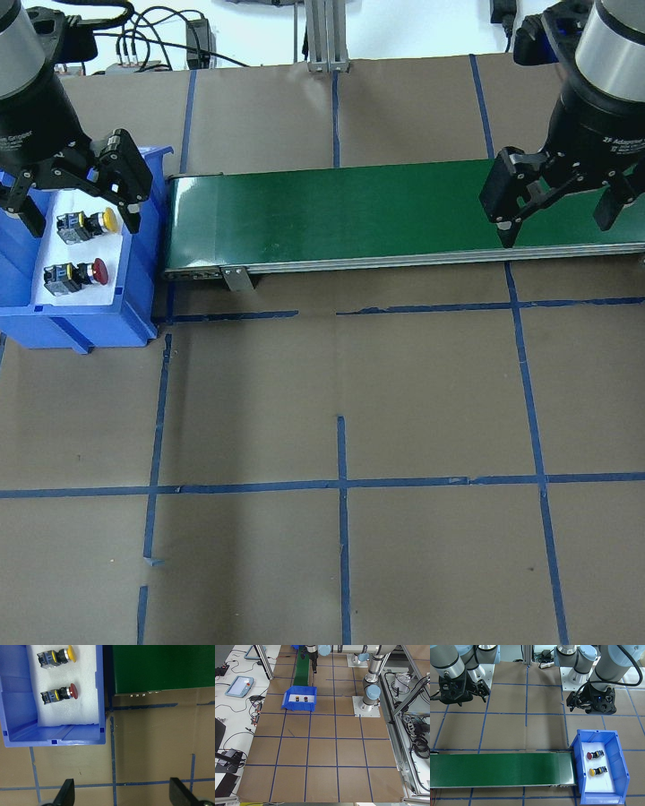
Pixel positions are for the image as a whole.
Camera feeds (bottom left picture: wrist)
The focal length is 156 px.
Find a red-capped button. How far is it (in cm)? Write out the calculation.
Pixel: (60, 695)
Edges: (43, 700), (77, 690)
Size in pixels = sqrt((77 - 43)^2 + (700 - 690)^2) = 35 px
True size: about 8.2 cm
Distance = focal length * true size / size in pixels = 156 * 8.2 / 35 = 36.5 cm
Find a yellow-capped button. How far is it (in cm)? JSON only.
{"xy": [57, 656], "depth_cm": 34.7}
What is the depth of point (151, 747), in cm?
45.8
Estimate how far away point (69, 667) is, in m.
0.377
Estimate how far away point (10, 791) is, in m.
0.490
